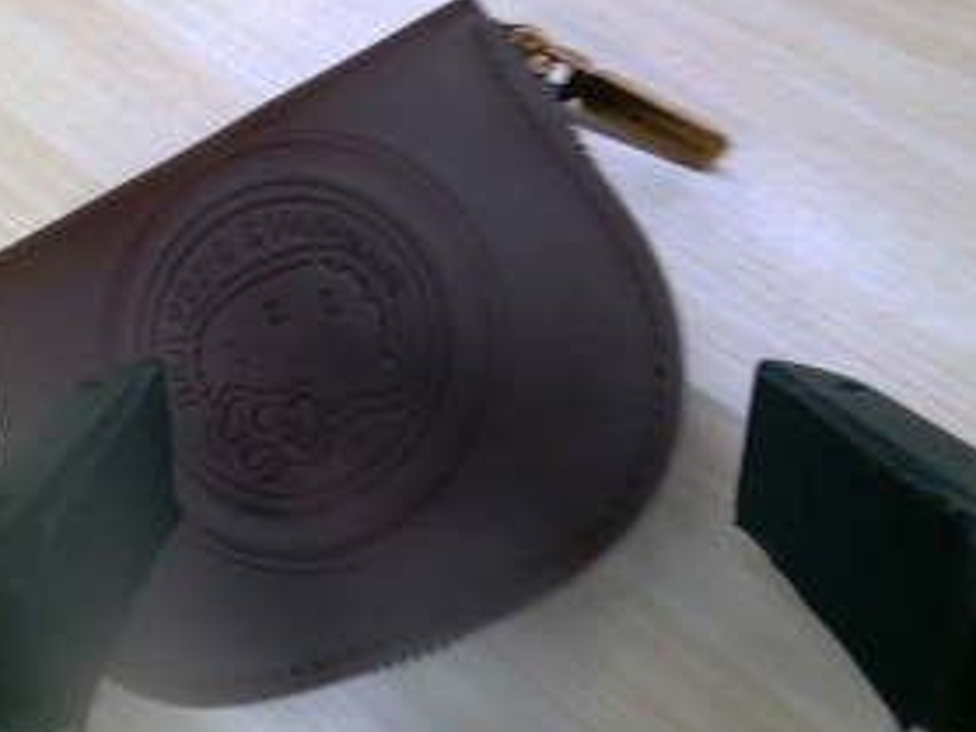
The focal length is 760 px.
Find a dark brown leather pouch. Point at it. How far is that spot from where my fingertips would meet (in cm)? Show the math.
Where the fingertips would meet: at (447, 397), depth ≈ 11.2 cm
Dark brown leather pouch: at (348, 408), depth ≈ 10.9 cm
Forward = object depth - fingertip depth = 10.9 - 11.2 = -0.3 cm
Right of the fingertips ≈ -1.4 cm
Down from the fingertips ≈ 0.1 cm
Straight-line distance = √(forward² + right² + down²) = √((-0.3)² + (-1.4)² + 0.1²) = 1.4 cm
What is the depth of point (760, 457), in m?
0.089
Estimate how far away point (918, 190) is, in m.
0.116
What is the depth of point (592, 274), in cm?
10.4
